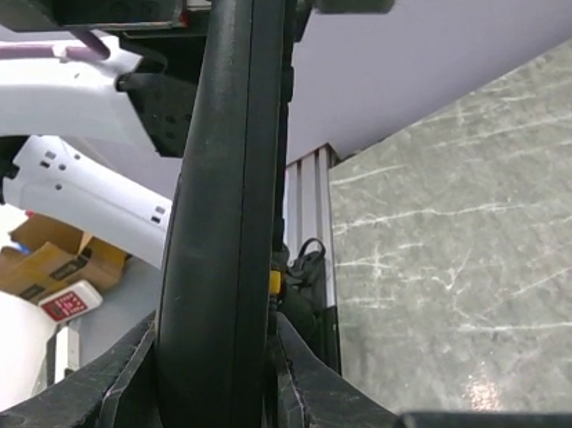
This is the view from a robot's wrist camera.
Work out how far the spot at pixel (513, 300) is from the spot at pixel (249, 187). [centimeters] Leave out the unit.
42.6

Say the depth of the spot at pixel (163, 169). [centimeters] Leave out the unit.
80.8

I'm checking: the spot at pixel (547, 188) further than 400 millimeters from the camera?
yes

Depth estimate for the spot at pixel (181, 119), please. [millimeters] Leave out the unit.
309

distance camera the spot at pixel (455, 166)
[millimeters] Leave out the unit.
611

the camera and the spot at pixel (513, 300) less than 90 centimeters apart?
yes

